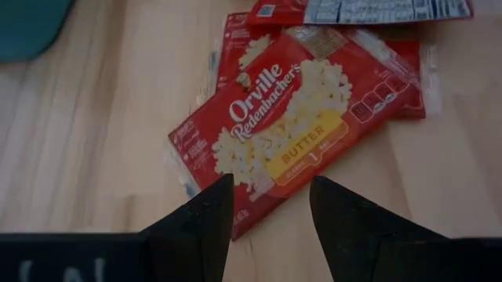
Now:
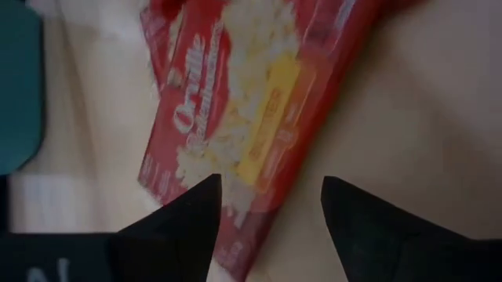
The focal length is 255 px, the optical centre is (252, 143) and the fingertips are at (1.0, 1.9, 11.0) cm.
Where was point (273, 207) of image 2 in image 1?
[283, 197]
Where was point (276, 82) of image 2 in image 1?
[322, 123]
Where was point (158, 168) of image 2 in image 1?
[195, 135]
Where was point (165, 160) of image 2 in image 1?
[206, 132]
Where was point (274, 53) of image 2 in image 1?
[328, 106]
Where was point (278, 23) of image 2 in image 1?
[338, 91]
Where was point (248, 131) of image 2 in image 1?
[287, 143]
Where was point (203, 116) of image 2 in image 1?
[255, 118]
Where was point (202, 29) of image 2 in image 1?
[283, 64]
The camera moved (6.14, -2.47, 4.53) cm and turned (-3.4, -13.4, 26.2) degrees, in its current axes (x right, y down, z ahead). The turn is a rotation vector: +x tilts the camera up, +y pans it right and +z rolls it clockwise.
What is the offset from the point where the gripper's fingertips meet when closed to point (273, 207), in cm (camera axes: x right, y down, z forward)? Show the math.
Match in image 1: (283, 197)
Lens distortion: small
With the camera's turn undone = (283, 197) rotated by (3.4, 13.4, -26.2) degrees = (363, 151)
Parallax in x = 363 − 273 = 90 px
Pixels from centre = 363 − 252 = 111 px
Depth = (focal length × move right − pixels from centre × move ahead) / parallax = (255 × 6.14 − 111 × 4.53) / 90 = (1565.7 − 502.83) / 90 = 1062.87 / 90 = 11.8 cm
Right of the camera = (x − centre x) × depth / focal length = (273 − 252) × 11.8 / 255 = 1.0 cm
Down from the camera = (y − centre y) × depth / focal length = (207 − 143) × 11.8 / 255 = 3.0 cm
Offset = (right, down, depth) − fingertips = (1.0, 3.0, 11.8) − (1.0, 1.9, 11.0) = (0.0, 1.1, 0.8) cm
Would the fingertips close on that exact spot? maybe
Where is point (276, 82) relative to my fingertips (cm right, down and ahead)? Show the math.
Match in image 1: (322, 123)
Lens distortion: small
With the camera's turn undone = (322, 123) rotated by (3.4, 13.4, -26.2) degrees = (369, 59)
Parallax in x = 369 − 276 = 93 px
Pixels from centre = 369 − 252 = 117 px
Depth = (focal length × move right − pixels from centre × move ahead) / parallax = (255 × 6.14 − 117 × 4.53) / 93 = (1565.7 − 530.01) / 93 = 1035.69 / 93 = 11.1 cm
Right of the camera = (x − centre x) × depth / focal length = (276 − 252) × 11.1 / 255 = 1.0 cm
Down from the camera = (y − centre y) × depth / focal length = (82 − 143) × 11.1 / 255 = -2.7 cm
Offset = (right, down, depth) − fingertips = (1.0, -2.7, 11.1) − (1.0, 1.9, 11.0) = (0.0, -4.6, 0.1) cm
Would the fingertips close on that exact spot? no
